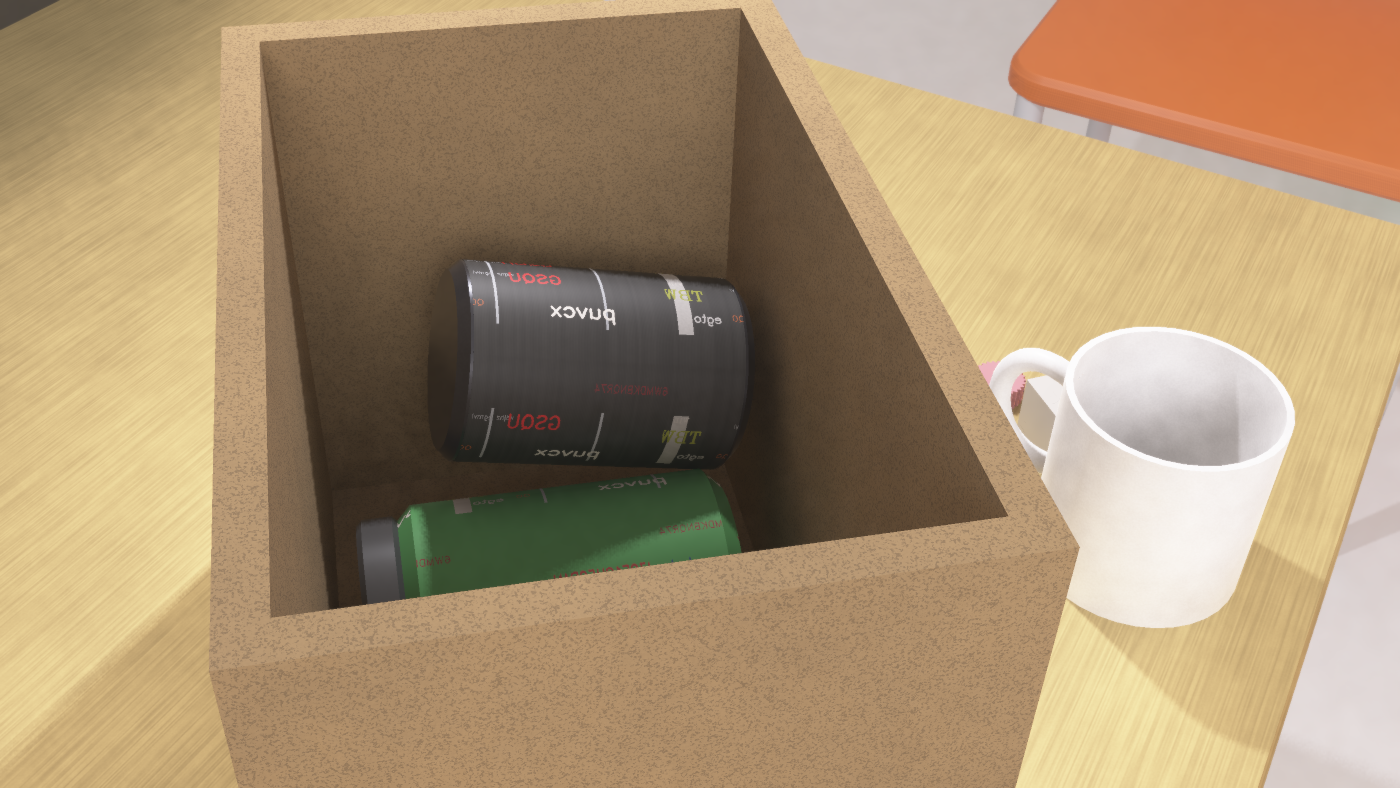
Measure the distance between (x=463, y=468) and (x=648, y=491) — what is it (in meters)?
0.15

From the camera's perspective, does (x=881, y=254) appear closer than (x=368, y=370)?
Yes

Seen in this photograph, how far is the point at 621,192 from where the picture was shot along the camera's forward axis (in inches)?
24.59

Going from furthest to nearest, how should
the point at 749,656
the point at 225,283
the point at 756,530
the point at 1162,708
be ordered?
the point at 756,530
the point at 1162,708
the point at 225,283
the point at 749,656

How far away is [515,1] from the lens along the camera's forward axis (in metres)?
1.07

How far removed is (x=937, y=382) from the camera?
1.376 feet

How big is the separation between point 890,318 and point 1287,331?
0.43 metres

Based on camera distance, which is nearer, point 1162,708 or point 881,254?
point 881,254

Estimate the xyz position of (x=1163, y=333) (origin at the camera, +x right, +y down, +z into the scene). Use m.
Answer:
(0.195, -0.025, 0.659)

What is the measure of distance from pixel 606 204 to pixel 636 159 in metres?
0.02

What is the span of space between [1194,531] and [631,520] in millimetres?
223

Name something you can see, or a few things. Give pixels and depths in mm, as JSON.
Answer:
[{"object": "mug", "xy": [1146, 505], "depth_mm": 609}]

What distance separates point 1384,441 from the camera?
1783mm

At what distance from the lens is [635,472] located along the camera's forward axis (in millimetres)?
706

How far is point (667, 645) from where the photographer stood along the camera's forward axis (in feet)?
1.19

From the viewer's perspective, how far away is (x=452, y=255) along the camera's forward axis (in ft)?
2.05

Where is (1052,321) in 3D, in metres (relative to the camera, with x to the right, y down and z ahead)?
(0.181, -0.037, 0.809)

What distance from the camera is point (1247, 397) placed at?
0.65m
